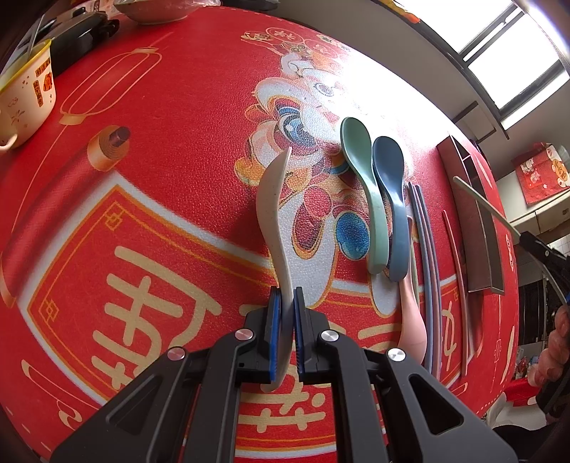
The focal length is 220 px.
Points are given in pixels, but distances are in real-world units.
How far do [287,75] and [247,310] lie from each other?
0.258 metres

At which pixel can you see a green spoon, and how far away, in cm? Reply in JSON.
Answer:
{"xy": [369, 179], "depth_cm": 17.0}

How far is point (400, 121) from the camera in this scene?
0.914 ft

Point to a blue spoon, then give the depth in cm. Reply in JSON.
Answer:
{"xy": [390, 185], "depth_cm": 18.6}

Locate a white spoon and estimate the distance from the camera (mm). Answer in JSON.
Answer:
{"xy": [273, 207], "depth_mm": 118}

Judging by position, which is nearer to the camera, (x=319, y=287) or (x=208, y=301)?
(x=208, y=301)

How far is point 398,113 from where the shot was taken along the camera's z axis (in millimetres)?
291

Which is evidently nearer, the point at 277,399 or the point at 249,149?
the point at 277,399

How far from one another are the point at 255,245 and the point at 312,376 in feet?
0.289

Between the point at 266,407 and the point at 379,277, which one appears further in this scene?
the point at 379,277

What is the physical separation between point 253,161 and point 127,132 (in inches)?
4.27

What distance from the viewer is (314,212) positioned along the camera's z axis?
160 millimetres

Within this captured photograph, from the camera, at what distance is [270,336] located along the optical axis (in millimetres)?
79

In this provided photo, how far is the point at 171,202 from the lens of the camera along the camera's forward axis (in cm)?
12.6

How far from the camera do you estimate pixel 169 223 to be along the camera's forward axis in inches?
4.79

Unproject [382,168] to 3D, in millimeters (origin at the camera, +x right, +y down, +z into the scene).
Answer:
(98, -68, 194)

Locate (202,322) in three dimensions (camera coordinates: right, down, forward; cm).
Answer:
(-4.5, 4.8, 11.1)

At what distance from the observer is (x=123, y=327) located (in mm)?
93

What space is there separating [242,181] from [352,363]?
12.9cm

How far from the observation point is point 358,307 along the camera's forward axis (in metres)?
0.147

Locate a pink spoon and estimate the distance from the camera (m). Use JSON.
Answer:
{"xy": [412, 313], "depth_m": 0.148}
